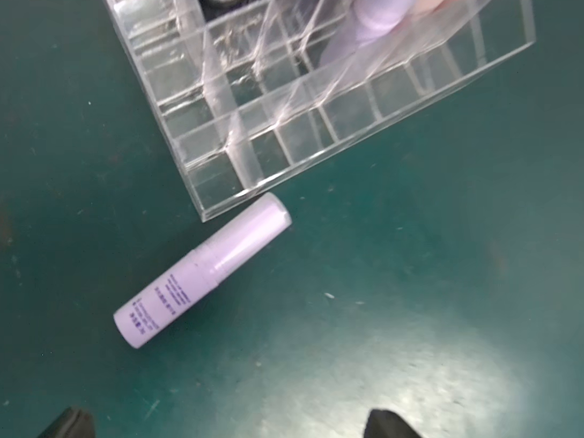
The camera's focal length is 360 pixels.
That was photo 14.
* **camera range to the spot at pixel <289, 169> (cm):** 17
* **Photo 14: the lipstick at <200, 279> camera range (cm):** 14
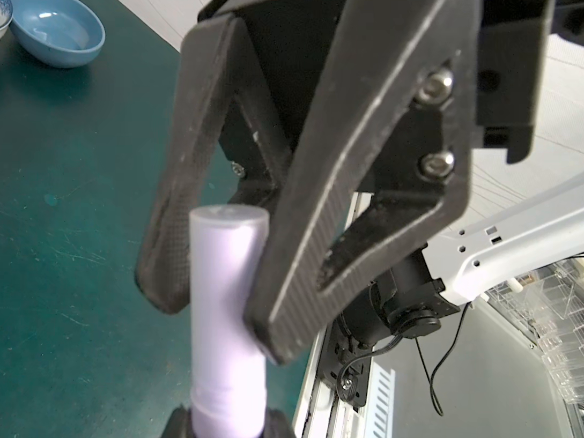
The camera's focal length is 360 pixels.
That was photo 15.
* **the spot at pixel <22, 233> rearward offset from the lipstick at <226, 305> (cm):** 23
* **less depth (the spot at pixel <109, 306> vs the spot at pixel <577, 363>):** spot at pixel <109, 306>
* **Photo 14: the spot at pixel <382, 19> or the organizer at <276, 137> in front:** spot at pixel <382, 19>
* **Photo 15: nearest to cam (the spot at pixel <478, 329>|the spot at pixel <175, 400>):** spot at pixel <175, 400>
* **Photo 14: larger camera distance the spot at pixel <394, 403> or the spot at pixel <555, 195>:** spot at pixel <555, 195>
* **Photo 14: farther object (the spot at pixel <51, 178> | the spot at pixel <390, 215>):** spot at pixel <390, 215>
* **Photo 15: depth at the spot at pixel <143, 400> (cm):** 30
